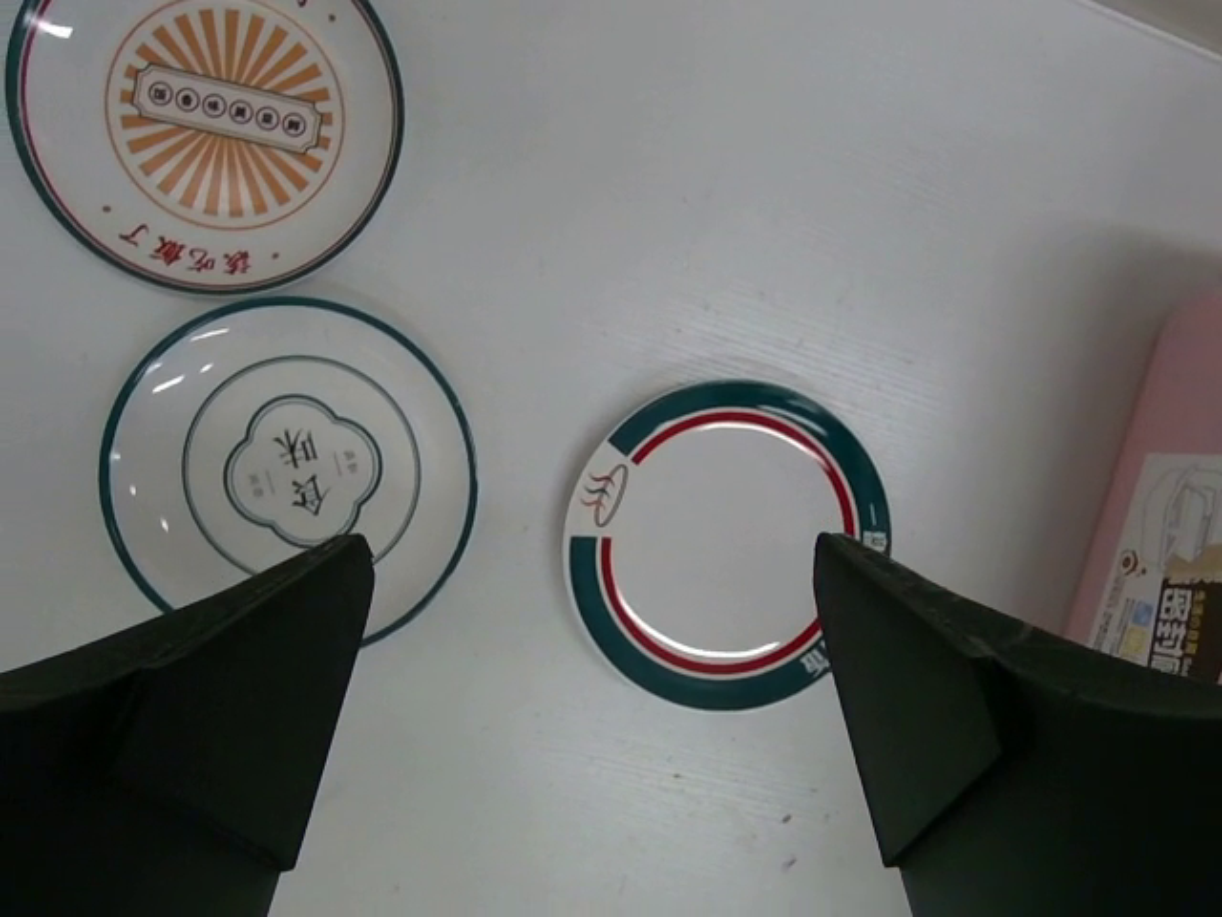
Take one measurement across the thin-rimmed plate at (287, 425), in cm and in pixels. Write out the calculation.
Real size ≈ 18.2 cm
Edges: (105, 434), (475, 490)
Apparent size = sqrt((475 - 105)^2 + (490 - 434)^2) = 374 px
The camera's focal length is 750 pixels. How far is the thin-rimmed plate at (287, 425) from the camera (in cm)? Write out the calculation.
Distance = focal length * real size / apparent size = 750 * 18.2 / 374 = 36.5 cm
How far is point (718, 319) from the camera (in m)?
0.40
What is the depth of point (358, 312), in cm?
36.7
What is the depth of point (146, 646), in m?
0.09
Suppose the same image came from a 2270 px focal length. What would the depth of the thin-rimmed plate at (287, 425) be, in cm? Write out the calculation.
Distance = focal length * real size / apparent size = 2270 * 18.2 / 374 = 110.5 cm
